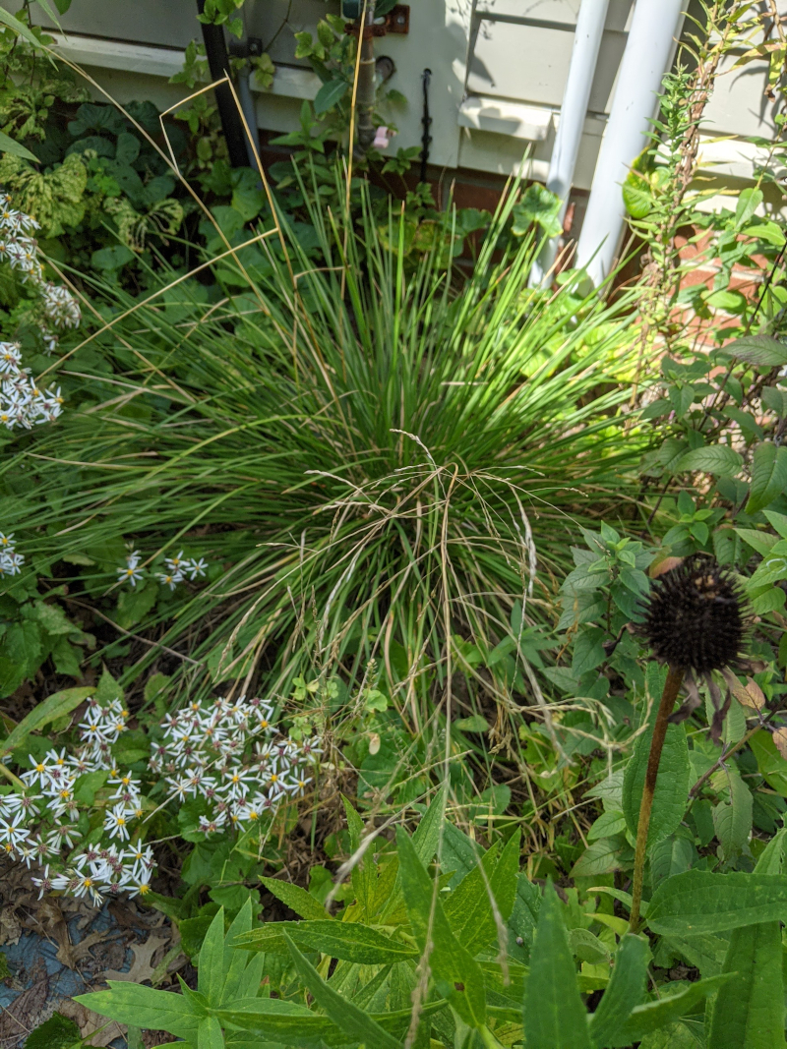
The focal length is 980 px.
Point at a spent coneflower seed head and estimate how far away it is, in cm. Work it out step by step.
Pixel: (696, 615)
Edges: (695, 553), (696, 672)
Apparent size = sqrt((696 - 695)^2 + (672 - 553)^2) = 119 px
True size: about 4.2 cm
Distance = focal length * true size / apparent size = 980 * 4.2 / 119 = 34.6 cm
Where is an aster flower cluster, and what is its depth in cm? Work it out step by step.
Pixel: (231, 762)
Edges: (155, 745), (311, 779)
Apparent size = sqrt((311 - 155)^2 + (779 - 745)^2) = 160 px
True size: about 10.5 cm
Distance = focal length * true size / apparent size = 980 * 10.5 / 160 = 64.3 cm
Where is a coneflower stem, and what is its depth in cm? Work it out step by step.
Pixel: (651, 786)
Edges: (629, 928), (673, 667)
Apparent size = sqrt((673 - 629)^2 + (928 - 667)^2) = 265 px
True size: about 9.6 cm
Distance = focal length * true size / apparent size = 980 * 9.6 / 265 = 35.5 cm
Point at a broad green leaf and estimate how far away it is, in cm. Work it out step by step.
Pixel: (441, 938)
Edges: (396, 829), (478, 1026)
Apparent size = sqrt((478 - 396)^2 + (1026 - 829)^2) = 213 px
True size: about 6.9 cm
Distance = focal length * true size / apparent size = 980 * 6.9 / 213 = 31.7 cm
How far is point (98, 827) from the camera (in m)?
0.635
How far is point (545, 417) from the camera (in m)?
0.919
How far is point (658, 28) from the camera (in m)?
0.914
